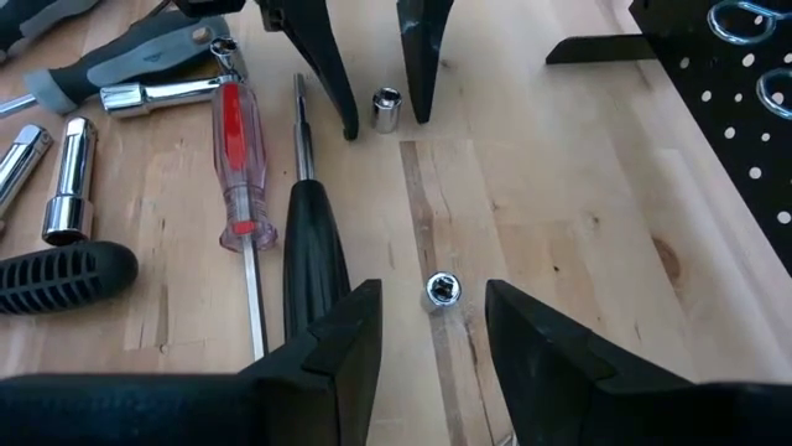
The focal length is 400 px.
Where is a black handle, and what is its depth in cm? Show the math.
Position in the image: (58, 279)
Edges: (60, 248), (73, 307)
Size in pixels = √((73 − 60)² + (307 − 248)²) = 60 px
Physical size ≈ 2.4 cm
Distance from the camera = focal length × physical size ÷ size in pixels = 400 × 2.4 ÷ 60 = 16.0 cm
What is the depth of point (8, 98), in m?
0.214
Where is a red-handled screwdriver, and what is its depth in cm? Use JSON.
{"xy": [249, 236], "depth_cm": 17.6}
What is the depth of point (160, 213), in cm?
19.6
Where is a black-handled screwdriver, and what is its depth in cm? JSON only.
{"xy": [163, 45], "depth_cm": 21.2}
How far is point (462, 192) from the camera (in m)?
0.219
